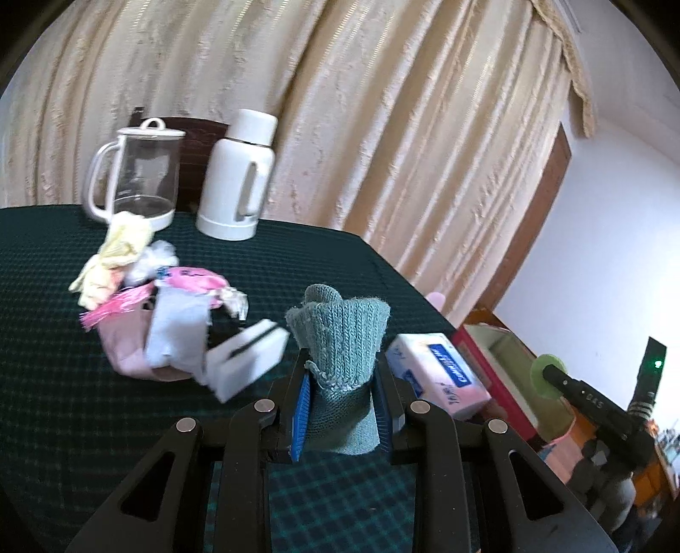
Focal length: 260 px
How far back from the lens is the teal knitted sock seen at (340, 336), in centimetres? 10.2 cm.
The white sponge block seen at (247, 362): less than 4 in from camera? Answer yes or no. No.
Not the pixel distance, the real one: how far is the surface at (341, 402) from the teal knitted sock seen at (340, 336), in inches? 1.1 in.
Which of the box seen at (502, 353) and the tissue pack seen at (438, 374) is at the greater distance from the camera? The box.
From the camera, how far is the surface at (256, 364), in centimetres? 22.3 cm.
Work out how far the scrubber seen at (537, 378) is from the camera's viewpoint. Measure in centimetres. 23.7 cm.
